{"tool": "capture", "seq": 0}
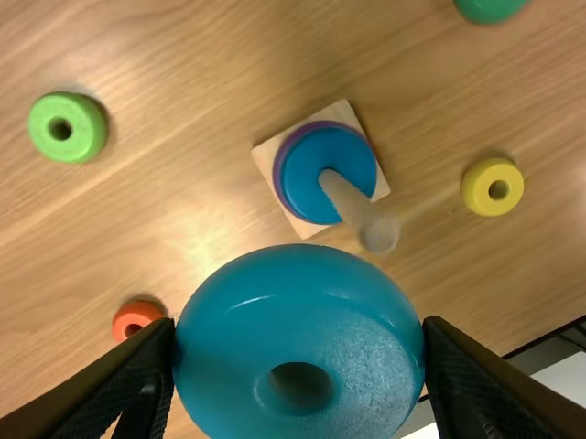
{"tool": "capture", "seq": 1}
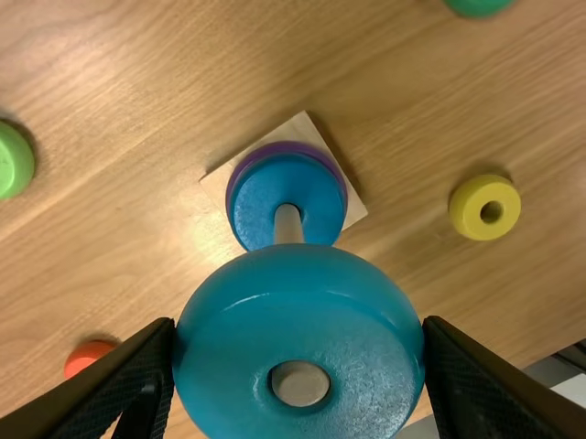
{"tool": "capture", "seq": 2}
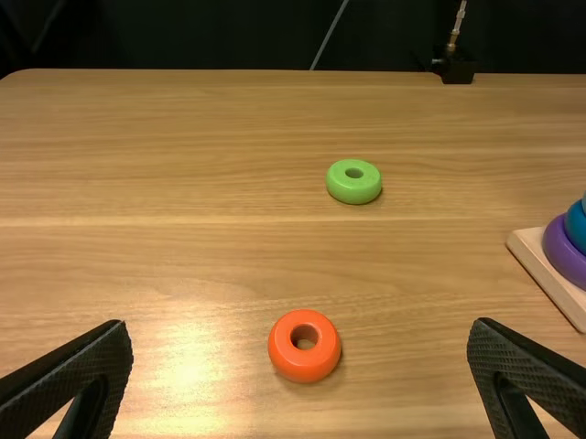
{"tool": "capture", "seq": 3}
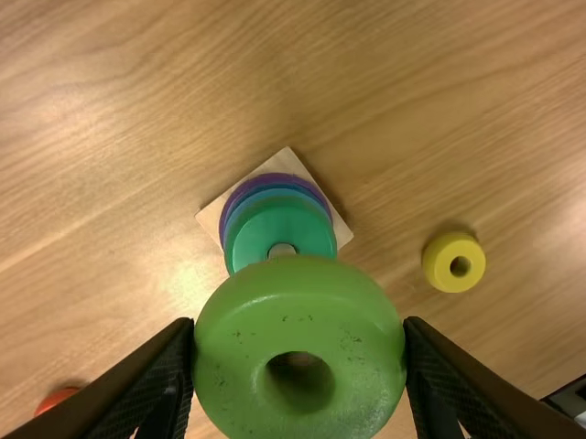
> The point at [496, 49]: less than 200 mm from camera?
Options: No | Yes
No
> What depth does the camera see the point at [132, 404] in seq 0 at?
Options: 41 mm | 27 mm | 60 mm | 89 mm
60 mm
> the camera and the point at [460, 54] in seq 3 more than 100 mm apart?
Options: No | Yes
Yes
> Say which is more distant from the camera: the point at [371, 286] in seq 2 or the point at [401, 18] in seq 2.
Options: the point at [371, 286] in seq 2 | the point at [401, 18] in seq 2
the point at [401, 18] in seq 2
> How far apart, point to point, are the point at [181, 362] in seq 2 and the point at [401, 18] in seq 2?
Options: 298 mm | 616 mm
616 mm
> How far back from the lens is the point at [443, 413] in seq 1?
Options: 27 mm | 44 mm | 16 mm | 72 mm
72 mm
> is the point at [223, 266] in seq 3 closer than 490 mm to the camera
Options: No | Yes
Yes
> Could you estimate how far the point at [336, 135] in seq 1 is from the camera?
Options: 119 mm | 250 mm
250 mm
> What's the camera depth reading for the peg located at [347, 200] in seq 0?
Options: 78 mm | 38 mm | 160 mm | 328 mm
160 mm
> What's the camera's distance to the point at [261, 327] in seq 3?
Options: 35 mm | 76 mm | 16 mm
76 mm
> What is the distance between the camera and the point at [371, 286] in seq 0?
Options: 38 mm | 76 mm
76 mm
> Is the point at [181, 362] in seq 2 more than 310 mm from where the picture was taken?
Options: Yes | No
No
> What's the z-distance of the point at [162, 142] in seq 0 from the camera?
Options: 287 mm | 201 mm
287 mm
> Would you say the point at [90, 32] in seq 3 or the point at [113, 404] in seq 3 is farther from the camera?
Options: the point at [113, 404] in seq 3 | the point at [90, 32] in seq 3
the point at [90, 32] in seq 3
